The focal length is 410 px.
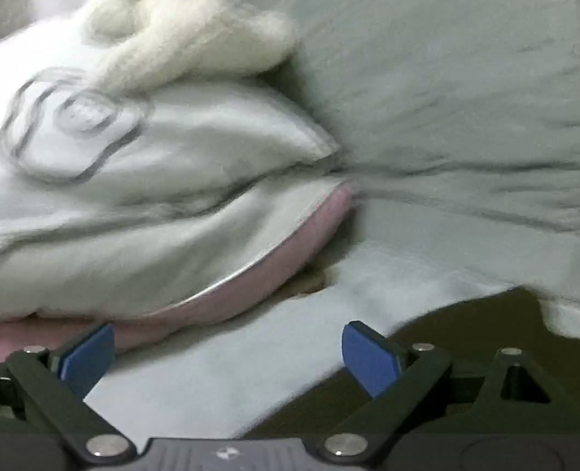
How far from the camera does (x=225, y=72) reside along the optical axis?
40.5cm

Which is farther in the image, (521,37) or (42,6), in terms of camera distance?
(42,6)

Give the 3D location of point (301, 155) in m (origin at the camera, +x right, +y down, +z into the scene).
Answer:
(0.013, -0.082, 0.411)

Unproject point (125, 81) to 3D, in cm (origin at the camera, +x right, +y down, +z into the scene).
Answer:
(-14.6, -14.2, 33.1)

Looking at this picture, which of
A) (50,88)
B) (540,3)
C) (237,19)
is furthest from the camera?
(237,19)

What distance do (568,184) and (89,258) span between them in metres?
0.385

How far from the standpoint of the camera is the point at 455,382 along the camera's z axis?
9.4cm

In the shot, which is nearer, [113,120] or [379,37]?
[113,120]

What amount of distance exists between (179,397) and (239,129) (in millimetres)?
243

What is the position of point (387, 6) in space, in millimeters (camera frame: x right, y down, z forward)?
(108, -233, 364)

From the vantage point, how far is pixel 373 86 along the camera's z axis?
1.319 feet

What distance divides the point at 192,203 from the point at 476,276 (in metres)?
0.262

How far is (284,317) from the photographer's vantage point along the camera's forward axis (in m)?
0.352

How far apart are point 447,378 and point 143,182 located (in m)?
0.285

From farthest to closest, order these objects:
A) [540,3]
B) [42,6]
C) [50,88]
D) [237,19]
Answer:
1. [42,6]
2. [237,19]
3. [50,88]
4. [540,3]

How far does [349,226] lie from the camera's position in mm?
427

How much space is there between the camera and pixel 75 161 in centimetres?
28.4

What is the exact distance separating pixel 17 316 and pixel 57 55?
274mm

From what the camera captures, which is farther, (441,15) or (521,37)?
(441,15)

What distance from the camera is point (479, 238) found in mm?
348

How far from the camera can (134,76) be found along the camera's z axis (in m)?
0.333

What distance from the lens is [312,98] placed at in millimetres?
469

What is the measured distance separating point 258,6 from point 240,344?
0.451 meters
